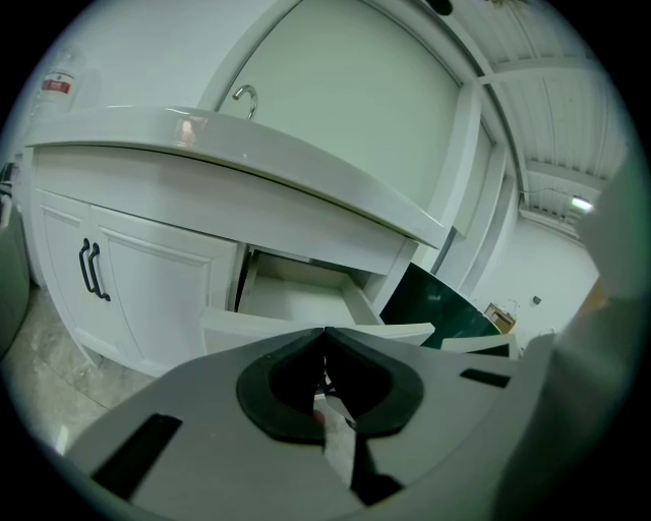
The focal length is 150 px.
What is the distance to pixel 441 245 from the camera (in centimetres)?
27.0

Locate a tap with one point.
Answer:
[253, 100]

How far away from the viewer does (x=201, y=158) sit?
0.415 feet

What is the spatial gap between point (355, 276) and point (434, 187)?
46.67 inches

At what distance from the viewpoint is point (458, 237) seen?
1.515m

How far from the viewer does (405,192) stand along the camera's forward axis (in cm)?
93.9

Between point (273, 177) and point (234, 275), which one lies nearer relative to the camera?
point (273, 177)

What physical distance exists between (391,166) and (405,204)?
2.786ft

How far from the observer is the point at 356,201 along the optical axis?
18.1 centimetres

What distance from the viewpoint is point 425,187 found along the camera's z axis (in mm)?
975

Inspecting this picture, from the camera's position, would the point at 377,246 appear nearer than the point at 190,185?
No

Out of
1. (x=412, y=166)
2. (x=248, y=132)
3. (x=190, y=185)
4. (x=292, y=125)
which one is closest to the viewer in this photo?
(x=248, y=132)

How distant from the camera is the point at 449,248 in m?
1.596

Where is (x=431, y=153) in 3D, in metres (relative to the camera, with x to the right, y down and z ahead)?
(0.807, -0.781, 0.873)

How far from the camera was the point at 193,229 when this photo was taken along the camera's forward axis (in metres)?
0.164

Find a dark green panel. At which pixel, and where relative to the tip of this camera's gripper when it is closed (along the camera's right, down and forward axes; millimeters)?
[438,305], offset (313, 82, 250)

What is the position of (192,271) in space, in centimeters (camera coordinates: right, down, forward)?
(-19.0, 2.0, 18.3)

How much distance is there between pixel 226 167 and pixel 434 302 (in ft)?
1.764

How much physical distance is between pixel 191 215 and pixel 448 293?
1.843 feet
